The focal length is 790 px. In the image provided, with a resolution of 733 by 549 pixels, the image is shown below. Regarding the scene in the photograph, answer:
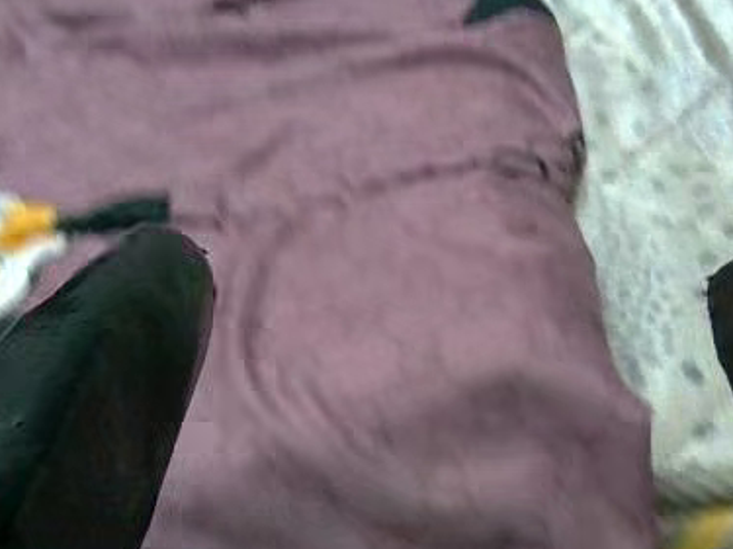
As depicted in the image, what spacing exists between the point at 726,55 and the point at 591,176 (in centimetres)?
11.4

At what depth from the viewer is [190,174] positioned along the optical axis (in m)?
0.362

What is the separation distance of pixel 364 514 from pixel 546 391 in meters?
0.059

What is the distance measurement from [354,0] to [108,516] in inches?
17.27

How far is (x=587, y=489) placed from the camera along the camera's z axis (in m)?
0.214

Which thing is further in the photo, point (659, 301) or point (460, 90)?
point (460, 90)

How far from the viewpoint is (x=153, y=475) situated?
0.277 feet

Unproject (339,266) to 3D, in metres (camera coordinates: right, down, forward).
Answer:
(-0.009, -0.003, 0.269)

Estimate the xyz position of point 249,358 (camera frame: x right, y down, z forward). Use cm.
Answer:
(-3.5, 2.5, 24.4)

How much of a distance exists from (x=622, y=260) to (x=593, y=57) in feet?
0.525

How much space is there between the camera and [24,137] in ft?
1.413

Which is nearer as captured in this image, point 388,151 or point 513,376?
point 513,376

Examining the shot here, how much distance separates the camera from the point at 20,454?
0.197 ft

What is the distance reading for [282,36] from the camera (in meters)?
0.443

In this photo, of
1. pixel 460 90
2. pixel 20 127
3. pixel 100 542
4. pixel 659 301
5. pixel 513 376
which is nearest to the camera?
pixel 100 542

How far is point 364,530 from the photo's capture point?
22.0 cm

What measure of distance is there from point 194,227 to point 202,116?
10.0cm

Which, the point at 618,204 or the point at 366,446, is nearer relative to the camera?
the point at 366,446

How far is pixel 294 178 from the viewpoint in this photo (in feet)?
1.101

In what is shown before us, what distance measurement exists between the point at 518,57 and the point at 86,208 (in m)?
0.211

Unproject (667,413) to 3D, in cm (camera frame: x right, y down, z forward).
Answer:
(9.4, 4.3, 24.5)

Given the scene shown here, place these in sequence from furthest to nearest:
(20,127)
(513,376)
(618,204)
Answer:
(20,127)
(618,204)
(513,376)

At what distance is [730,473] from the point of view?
22.6 centimetres
